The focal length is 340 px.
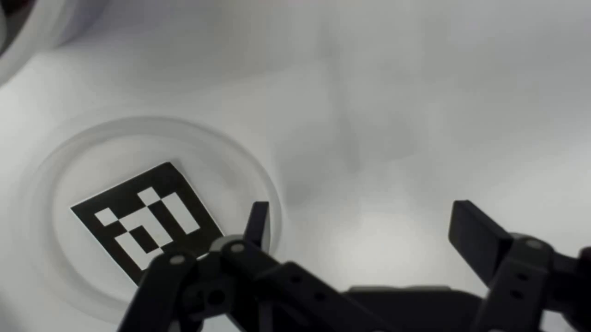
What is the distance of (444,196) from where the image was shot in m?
0.196

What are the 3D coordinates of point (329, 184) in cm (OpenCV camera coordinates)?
(1.8, 0.8, 18.3)

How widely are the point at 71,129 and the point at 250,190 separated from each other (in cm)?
8.7

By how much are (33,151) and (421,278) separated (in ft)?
0.733

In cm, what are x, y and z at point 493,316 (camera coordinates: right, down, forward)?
(4.3, 3.3, 7.5)

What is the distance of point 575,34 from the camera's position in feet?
0.560

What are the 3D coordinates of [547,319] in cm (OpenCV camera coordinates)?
(18.3, 11.1, 24.8)

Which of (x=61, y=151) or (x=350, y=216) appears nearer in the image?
(x=61, y=151)

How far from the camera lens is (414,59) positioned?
165mm

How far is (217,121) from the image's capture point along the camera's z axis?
16.2cm

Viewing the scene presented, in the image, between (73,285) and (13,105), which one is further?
(73,285)

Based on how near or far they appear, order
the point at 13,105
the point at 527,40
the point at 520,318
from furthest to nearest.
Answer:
the point at 527,40
the point at 13,105
the point at 520,318

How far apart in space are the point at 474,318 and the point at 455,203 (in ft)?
0.291

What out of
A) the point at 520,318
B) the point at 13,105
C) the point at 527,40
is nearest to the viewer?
the point at 520,318

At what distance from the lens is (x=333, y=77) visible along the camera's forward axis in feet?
0.533

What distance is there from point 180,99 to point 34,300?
0.452 ft

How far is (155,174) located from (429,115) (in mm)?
142

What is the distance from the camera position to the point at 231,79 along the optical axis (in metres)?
0.156

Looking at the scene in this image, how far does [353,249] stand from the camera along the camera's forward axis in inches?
7.91

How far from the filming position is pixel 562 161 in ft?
0.648

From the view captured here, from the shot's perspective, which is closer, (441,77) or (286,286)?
(286,286)

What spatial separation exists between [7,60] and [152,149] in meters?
0.086

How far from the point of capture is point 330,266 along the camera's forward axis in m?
0.203
